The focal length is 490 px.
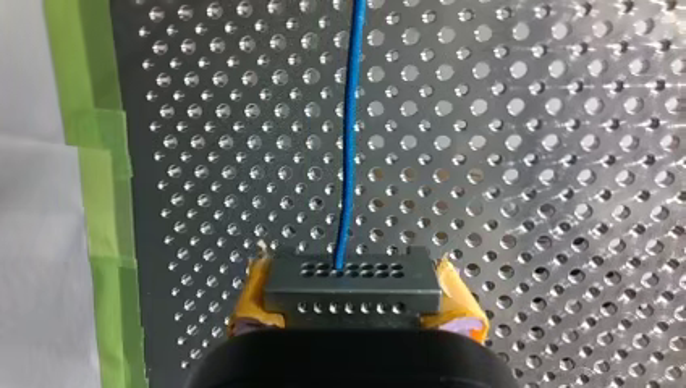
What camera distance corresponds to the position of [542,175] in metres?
0.28

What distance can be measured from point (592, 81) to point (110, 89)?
0.30 m

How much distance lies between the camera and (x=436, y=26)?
275 millimetres

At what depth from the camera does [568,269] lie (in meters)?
0.29

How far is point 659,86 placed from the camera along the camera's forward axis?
0.849 feet

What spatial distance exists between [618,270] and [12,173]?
0.42m

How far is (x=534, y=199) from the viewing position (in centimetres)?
28.8

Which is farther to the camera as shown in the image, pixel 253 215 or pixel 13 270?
pixel 13 270

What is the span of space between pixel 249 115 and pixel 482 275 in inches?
7.07

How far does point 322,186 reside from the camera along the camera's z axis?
0.31 m

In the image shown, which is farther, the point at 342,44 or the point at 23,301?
the point at 23,301

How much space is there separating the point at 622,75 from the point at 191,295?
12.16 inches

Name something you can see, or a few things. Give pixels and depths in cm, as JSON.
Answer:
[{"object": "tabletop", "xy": [525, 162], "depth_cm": 28.3}]

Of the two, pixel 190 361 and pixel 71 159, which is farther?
pixel 190 361

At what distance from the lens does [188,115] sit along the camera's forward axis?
1.056ft

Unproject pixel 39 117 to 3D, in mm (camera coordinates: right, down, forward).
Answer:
(-218, -65, 348)

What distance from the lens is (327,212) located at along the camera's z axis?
318 millimetres

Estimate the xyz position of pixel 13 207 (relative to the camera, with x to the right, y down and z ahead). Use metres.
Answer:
(-0.257, 0.000, 0.379)
